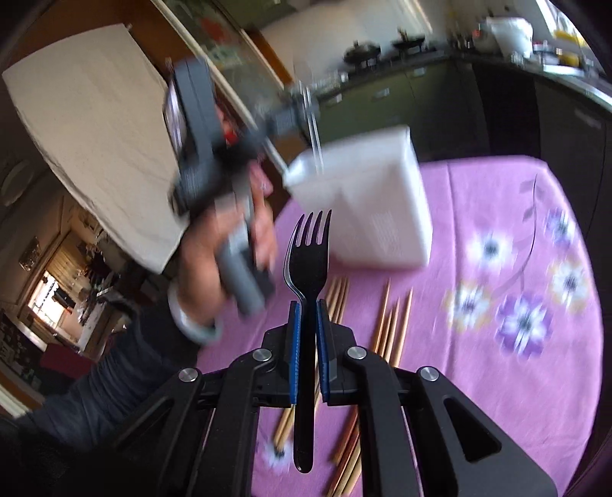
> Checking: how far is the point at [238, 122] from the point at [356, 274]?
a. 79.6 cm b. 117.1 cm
b. 117.1 cm
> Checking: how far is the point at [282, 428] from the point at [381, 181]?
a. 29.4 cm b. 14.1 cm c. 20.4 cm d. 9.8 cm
a. 29.4 cm
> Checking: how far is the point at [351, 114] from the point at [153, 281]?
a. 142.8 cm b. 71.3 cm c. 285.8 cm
c. 285.8 cm
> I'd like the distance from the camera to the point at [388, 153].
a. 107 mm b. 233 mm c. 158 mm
b. 233 mm
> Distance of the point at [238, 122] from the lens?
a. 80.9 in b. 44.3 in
b. 44.3 in
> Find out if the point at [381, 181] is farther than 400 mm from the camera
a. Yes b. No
b. No
